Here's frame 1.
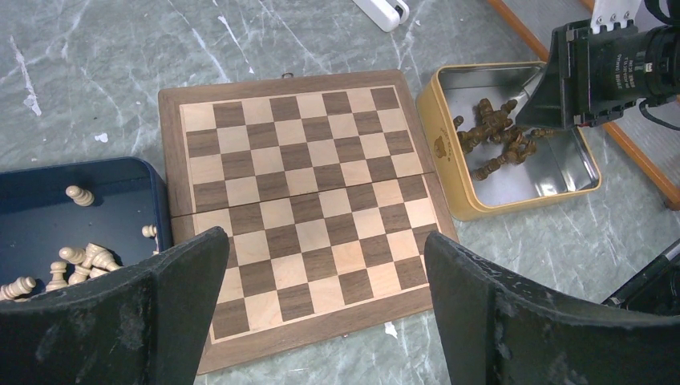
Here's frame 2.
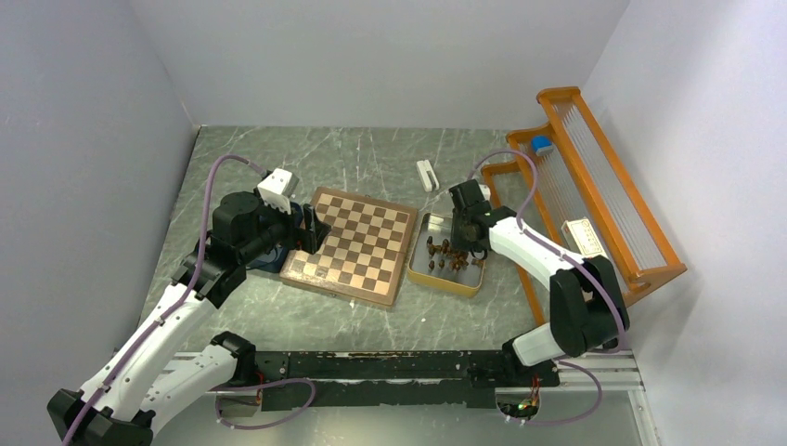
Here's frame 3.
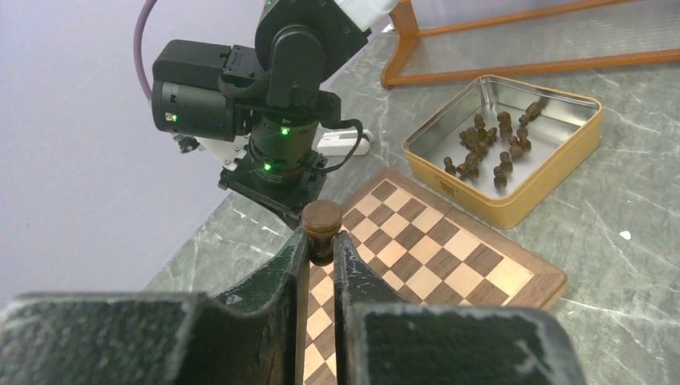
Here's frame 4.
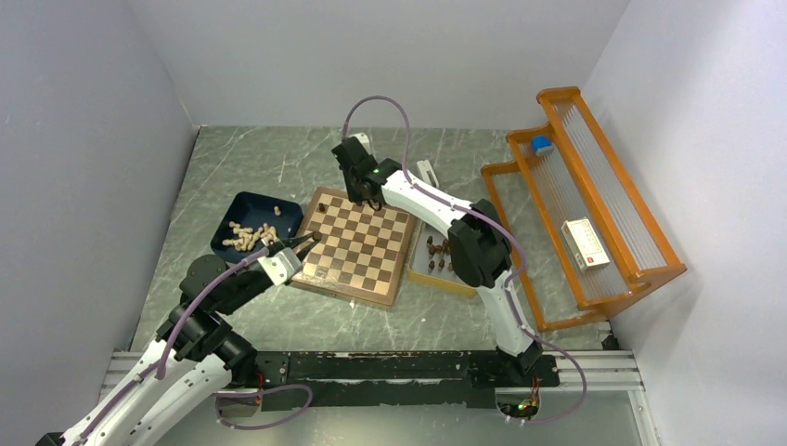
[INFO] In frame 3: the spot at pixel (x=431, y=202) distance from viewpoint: 0.45 m
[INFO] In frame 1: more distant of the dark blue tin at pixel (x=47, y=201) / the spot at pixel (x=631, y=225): the spot at pixel (x=631, y=225)
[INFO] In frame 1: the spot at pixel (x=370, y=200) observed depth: 0.38 m
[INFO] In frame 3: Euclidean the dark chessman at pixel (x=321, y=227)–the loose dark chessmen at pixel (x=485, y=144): 0.42 m
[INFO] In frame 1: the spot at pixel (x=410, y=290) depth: 0.36 m
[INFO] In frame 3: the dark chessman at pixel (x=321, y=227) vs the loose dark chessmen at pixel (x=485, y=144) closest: the dark chessman
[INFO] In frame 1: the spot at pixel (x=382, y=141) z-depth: 0.40 m
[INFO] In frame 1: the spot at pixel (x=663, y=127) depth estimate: 0.54 m
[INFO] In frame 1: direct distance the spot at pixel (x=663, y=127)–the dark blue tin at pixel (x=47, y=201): 0.83 m
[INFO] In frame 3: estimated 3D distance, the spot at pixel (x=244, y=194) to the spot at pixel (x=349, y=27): 0.21 m
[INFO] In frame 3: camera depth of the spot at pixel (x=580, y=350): 0.31 m
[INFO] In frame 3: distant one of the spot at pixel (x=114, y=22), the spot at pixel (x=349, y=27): the spot at pixel (x=114, y=22)
